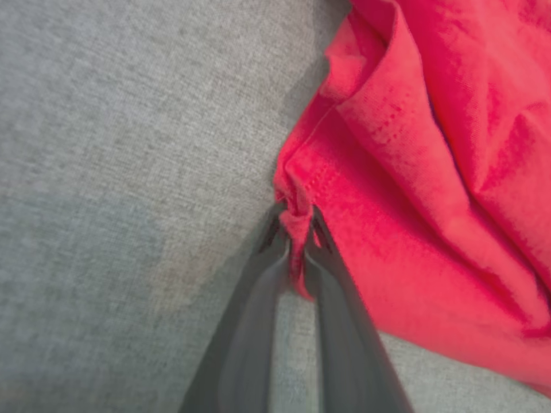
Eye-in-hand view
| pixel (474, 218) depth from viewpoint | 4.7 inches. |
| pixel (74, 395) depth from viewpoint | 3.0 inches. |
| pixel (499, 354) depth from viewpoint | 4.7 inches. |
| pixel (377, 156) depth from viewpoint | 3.6 inches. |
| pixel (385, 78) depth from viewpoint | 3.0 inches. |
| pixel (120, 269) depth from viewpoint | 3.1 inches. |
